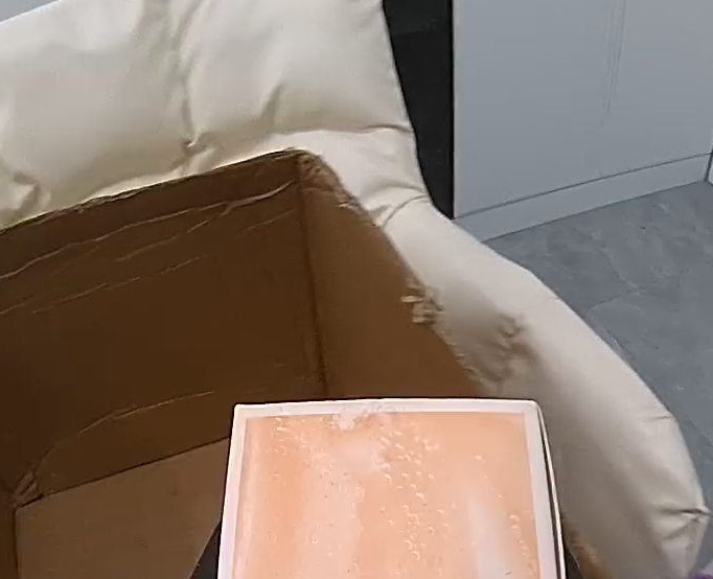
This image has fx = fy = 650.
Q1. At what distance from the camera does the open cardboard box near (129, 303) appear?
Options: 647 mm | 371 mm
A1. 371 mm

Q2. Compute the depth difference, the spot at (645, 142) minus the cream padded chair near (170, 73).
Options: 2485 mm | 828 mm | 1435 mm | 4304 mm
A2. 828 mm

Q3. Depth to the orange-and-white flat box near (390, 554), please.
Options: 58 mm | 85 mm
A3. 85 mm

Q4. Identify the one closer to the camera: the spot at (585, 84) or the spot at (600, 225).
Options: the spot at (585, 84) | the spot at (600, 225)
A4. the spot at (585, 84)

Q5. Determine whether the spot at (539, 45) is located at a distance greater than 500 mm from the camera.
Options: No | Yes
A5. Yes

